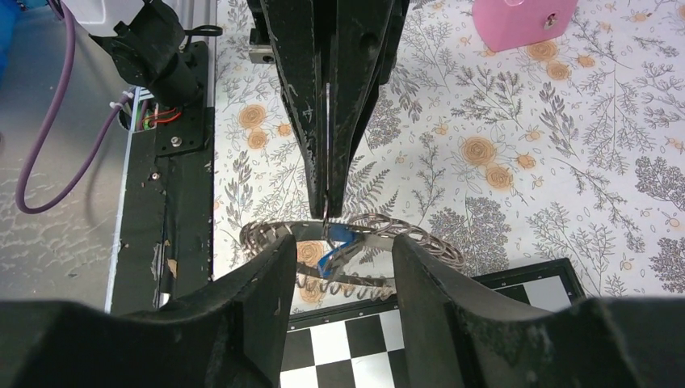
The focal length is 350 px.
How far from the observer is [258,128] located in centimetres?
47.8

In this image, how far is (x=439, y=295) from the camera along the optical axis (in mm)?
82

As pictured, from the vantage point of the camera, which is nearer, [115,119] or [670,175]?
[670,175]

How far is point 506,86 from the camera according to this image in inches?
17.80

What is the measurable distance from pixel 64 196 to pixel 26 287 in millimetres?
120

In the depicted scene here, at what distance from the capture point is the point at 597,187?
0.386 metres

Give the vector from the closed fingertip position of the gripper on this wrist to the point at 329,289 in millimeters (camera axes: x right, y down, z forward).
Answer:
(-18, 82, 234)

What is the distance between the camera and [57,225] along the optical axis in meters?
0.459

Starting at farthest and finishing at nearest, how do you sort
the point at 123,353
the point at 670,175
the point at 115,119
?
the point at 115,119, the point at 670,175, the point at 123,353

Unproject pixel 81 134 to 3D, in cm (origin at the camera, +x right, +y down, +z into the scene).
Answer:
(-39.5, -9.5, 51.7)

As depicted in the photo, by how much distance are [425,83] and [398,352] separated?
1.102ft

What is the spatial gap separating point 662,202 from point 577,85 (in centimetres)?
16.9

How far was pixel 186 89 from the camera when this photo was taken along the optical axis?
1.577 ft

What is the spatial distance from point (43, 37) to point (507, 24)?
768 millimetres

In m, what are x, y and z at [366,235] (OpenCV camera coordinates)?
(0.010, 0.019, 0.175)

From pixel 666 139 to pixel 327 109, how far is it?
0.453 metres

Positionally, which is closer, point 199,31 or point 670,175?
point 670,175

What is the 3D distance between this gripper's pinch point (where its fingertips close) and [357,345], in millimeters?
226

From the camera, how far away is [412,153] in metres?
0.432

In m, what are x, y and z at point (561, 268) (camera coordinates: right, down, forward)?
(0.212, 0.069, 0.339)

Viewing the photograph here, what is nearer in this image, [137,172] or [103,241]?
[103,241]

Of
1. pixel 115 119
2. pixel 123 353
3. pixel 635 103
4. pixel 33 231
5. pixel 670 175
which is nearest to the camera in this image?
pixel 123 353

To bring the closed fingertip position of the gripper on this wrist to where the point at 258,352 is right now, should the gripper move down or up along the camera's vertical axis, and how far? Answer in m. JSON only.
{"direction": "down", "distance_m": 0.021}

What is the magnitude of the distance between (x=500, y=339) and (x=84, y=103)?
67.6cm

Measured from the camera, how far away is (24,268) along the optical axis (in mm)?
441

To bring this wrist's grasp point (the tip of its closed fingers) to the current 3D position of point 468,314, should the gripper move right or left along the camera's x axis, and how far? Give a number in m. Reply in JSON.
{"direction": "right", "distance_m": 0.024}

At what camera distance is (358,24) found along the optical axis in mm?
128
